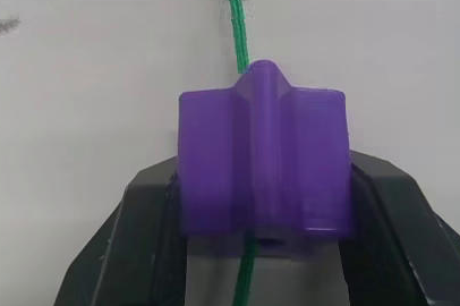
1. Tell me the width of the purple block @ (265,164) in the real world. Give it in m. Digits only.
0.03
